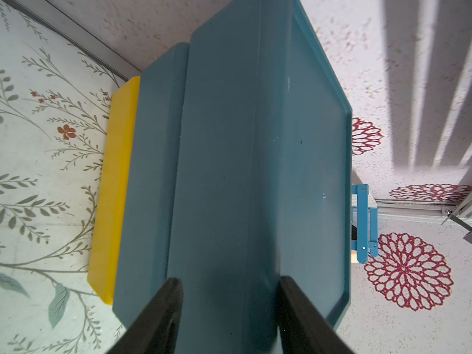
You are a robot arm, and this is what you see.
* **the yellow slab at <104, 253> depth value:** 18.0 centimeters
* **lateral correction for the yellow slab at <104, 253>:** left
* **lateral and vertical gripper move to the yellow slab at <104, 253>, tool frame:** left: 11.7 centimeters and down: 5.3 centimeters
